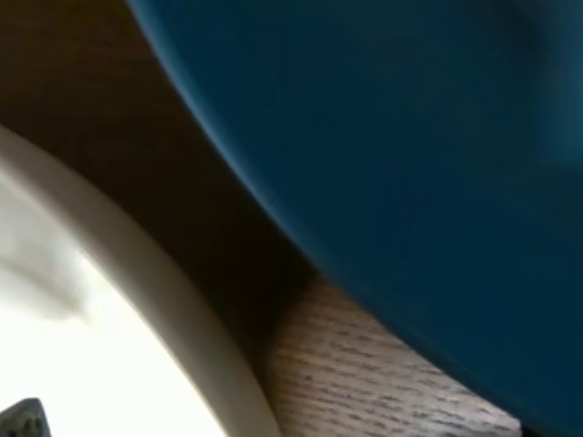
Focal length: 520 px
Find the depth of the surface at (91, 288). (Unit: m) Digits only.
0.111
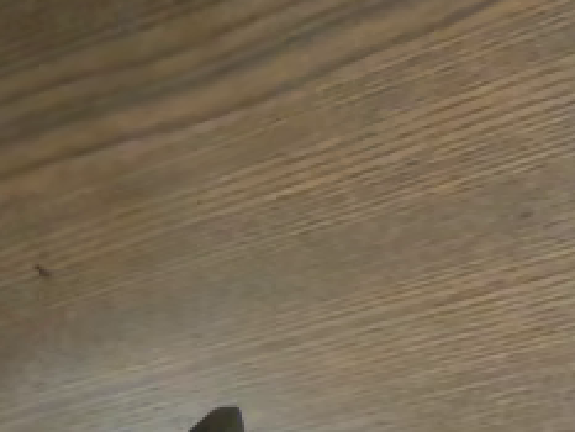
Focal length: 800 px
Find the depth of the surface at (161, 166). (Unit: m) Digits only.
0.237
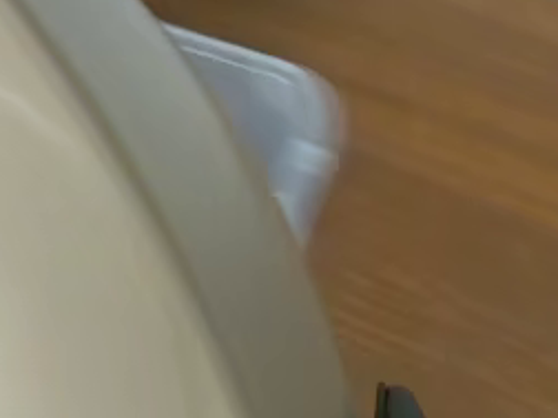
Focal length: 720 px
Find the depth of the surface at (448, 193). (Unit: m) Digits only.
0.401
